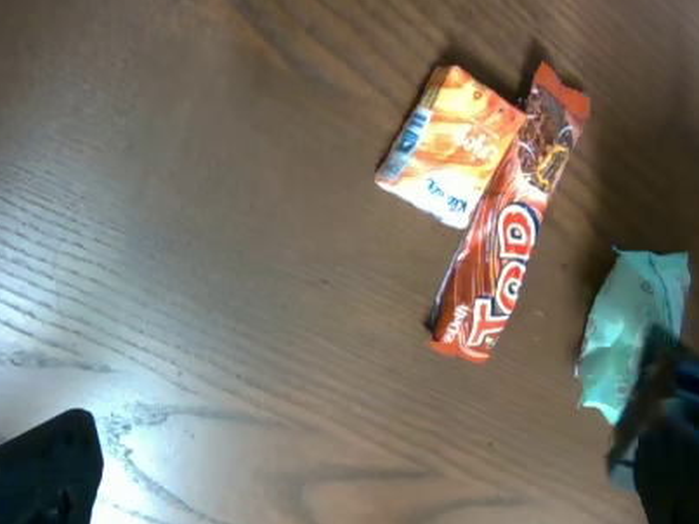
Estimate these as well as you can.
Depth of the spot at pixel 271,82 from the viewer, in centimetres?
28.8 centimetres.
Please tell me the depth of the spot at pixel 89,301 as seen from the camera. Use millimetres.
293 millimetres.
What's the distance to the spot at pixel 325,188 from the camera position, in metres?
0.310 metres.
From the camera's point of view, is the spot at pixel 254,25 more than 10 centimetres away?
Yes.
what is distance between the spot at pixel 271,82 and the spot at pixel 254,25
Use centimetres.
2.9 centimetres.
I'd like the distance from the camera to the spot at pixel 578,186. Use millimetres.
355 millimetres.
